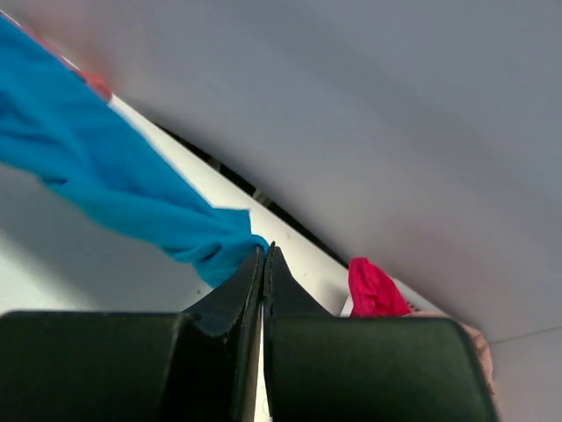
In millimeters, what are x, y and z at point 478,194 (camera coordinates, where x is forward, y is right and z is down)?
(445, 257, -28)

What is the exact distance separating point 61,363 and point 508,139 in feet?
1.518

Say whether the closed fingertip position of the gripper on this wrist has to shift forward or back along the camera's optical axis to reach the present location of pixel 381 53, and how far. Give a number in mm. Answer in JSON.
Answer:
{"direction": "forward", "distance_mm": 258}

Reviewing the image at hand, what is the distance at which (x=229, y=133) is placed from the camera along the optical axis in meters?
0.646

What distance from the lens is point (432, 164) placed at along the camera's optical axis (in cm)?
45.8

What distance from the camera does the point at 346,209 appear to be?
601 mm

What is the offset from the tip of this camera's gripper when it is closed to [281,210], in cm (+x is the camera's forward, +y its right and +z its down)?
(56.3, 0.7, -2.8)

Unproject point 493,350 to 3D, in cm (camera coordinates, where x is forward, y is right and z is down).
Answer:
(57.2, 35.6, 22.5)

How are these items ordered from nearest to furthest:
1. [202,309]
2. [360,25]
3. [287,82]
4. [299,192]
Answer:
[202,309]
[360,25]
[287,82]
[299,192]

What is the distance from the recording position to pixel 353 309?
0.531 m

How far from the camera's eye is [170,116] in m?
0.705

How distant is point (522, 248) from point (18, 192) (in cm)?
75.2

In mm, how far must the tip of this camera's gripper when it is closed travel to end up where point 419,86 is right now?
354

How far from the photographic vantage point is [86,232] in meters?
0.550

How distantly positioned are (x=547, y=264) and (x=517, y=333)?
0.517 feet

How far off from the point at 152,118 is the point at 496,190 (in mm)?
640

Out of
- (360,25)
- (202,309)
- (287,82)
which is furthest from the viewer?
(287,82)

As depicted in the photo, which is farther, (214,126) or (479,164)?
(214,126)

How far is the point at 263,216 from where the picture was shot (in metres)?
0.684

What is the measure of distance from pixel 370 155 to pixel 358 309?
0.769 feet

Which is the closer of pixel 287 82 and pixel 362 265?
pixel 287 82

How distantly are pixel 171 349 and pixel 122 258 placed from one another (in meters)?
0.574

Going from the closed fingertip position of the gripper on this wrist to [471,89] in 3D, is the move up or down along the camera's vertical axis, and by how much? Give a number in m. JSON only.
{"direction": "up", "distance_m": 0.157}

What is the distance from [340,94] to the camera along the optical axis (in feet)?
1.545

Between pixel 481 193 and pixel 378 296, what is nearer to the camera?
pixel 481 193

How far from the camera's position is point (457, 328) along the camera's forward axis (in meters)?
0.034

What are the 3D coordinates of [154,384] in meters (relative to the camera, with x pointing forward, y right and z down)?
(0.030, -0.011, 0.015)
